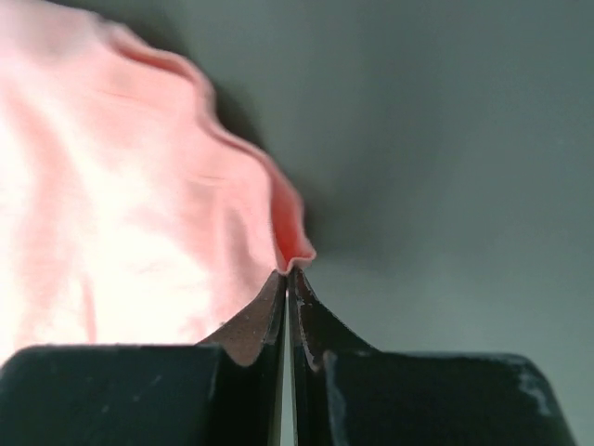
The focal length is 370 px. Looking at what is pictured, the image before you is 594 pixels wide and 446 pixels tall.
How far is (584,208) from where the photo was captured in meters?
0.11

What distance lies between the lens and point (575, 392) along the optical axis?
14.0 cm

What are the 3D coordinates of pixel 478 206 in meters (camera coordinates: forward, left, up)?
(0.125, -0.063, 0.007)

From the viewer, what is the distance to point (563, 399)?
0.14m

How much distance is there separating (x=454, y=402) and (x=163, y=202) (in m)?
0.15

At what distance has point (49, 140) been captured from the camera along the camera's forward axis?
165 mm

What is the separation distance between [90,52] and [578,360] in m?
0.22

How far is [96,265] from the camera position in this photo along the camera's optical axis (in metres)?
0.18

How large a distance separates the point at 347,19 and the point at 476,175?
6.7cm

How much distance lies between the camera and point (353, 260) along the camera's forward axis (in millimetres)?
155

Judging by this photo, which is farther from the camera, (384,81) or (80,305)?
(80,305)

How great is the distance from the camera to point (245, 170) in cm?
14.8

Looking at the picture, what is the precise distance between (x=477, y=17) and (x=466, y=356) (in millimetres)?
106

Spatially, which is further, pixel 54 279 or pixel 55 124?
pixel 54 279

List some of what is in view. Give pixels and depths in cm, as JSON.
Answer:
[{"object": "fabric", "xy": [140, 205], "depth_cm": 16.3}]

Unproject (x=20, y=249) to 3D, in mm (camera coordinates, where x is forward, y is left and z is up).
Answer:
(190, 146, -12)

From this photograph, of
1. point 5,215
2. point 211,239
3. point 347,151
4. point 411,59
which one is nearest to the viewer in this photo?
point 411,59

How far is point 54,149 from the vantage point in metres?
0.17
